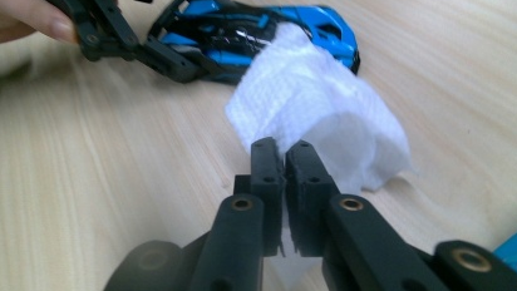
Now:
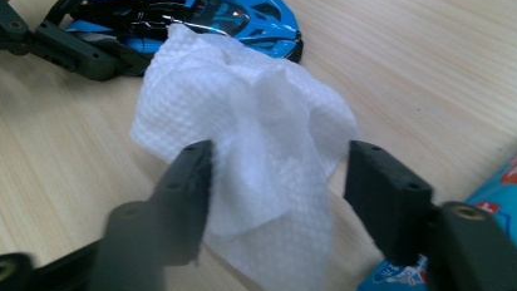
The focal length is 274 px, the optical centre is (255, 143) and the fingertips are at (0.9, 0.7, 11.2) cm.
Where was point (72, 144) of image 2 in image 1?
[158, 133]
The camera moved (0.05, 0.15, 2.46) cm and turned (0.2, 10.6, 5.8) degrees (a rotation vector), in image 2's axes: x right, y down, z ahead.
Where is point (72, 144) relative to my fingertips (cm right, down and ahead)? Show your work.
In image 1: (158, 133)
Lens distortion: small, but there's too little parallax to triangulate reliably
Estimated depth ≈ 15.3 cm
Right of the camera ≈ -10.4 cm
Down from the camera ≈ 0.1 cm
From the fingertips = (right, down, depth) - fingertips = (-10.4, 0.1, 15.3) - (0.9, 0.7, 11.2) = (-11.3, -0.6, 4.1) cm
Would the fingertips close on that exact spot? no
